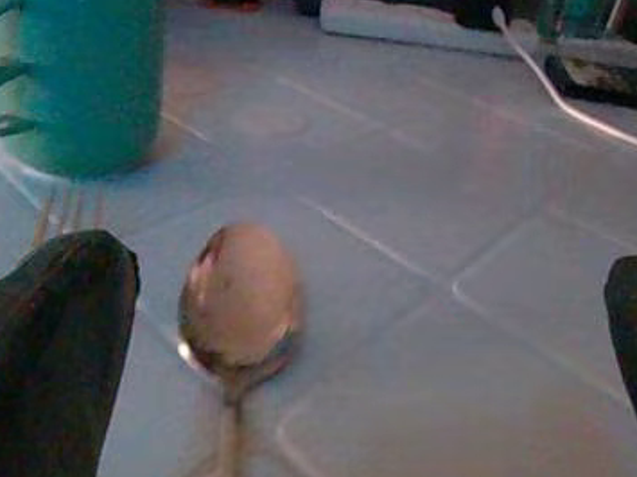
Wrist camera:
distance from the surface at (261, 13) to the surface at (499, 18): 0.21 metres
the surface at (499, 18) vs the surface at (384, 470) closest: the surface at (384, 470)
camera-nearest of the surface at (259, 113) and the surface at (225, 373): the surface at (225, 373)
more remote of the surface at (261, 13) and the surface at (514, 468): the surface at (261, 13)
viewer distance to the surface at (316, 343): 0.24 metres
est. distance the surface at (225, 373) to the surface at (514, 468): 0.09 metres
